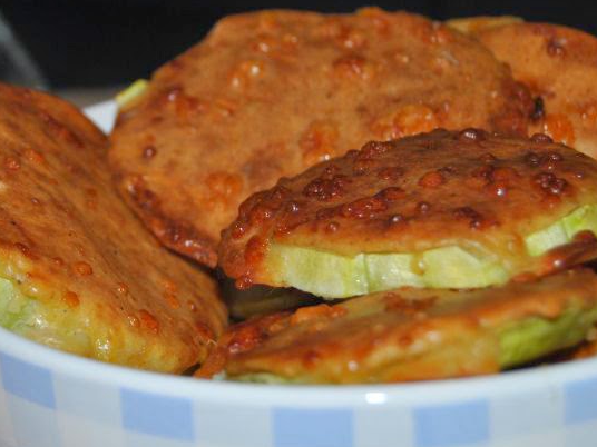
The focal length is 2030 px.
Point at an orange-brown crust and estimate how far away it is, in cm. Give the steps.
Pixel: (294, 107)
Edge pixels: (113, 166), (486, 49)
Size in pixels = √((486 − 113)² + (166 − 49)²) = 391 px
Real size ≈ 6.8 cm
Distance from the camera = focal length × real size ÷ size in pixels = 2030 × 6.8 ÷ 391 = 35.3 cm
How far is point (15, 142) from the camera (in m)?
0.346
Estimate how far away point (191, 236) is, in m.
0.347
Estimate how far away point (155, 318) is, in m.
0.330
